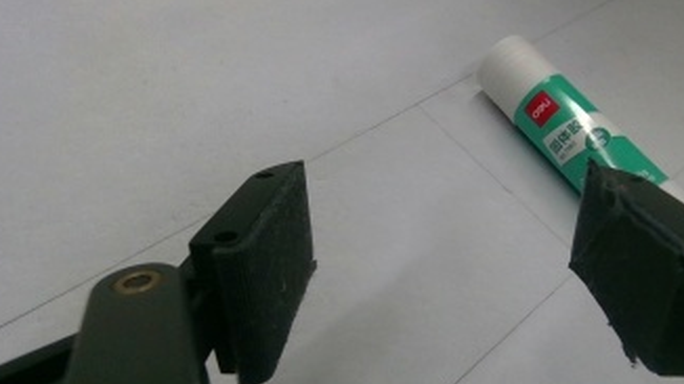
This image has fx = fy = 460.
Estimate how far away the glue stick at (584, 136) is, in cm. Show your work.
Real size ~ 2.4 cm
Opposite edges: (557, 166), (604, 116)
Size in the image = sqrt((604 - 557)**2 + (166 - 116)**2) = 69 px
Distance = focal length * real size / size in the image = 460 * 2.4 / 69 = 16.0 cm
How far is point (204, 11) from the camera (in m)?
0.200
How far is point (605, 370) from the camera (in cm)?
14.2
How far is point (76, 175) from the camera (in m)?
0.151
